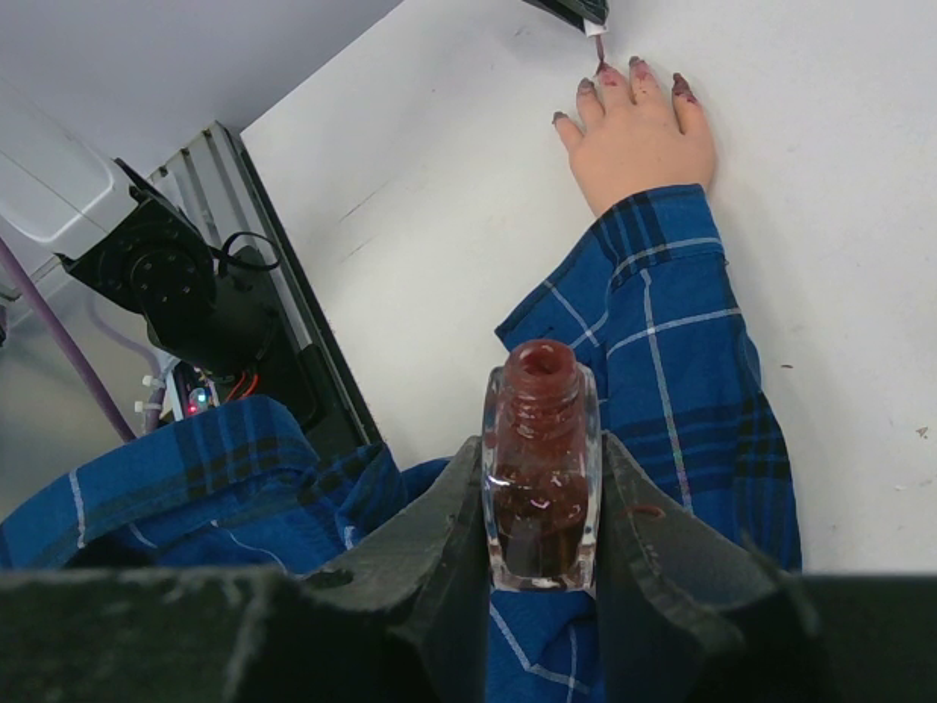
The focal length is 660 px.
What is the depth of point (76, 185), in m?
0.36
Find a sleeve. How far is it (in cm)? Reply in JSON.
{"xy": [634, 302], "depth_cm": 32.4}
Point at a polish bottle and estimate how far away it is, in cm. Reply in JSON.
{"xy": [540, 443], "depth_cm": 11.5}
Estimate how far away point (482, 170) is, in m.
0.48
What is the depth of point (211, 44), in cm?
61.0
